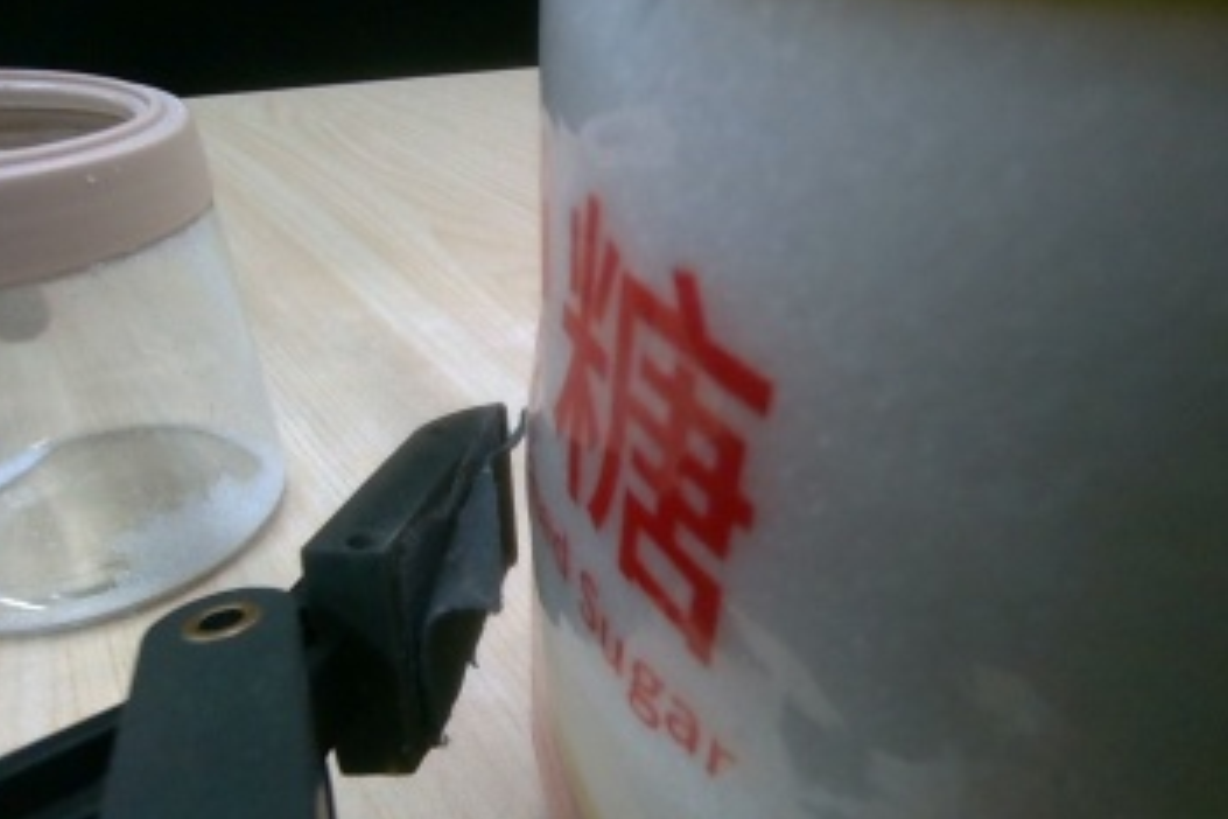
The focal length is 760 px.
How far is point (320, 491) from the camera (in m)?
0.196
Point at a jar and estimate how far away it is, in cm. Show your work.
Pixel: (113, 449)
Edge pixels: (115, 82), (115, 610)
Apparent span = 610 - 82 = 528 px
Physical span ~ 10.9 cm
Depth = focal length * physical span / apparent span = 760 * 10.9 / 528 = 15.7 cm
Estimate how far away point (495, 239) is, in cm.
33.7
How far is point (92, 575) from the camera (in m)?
0.150
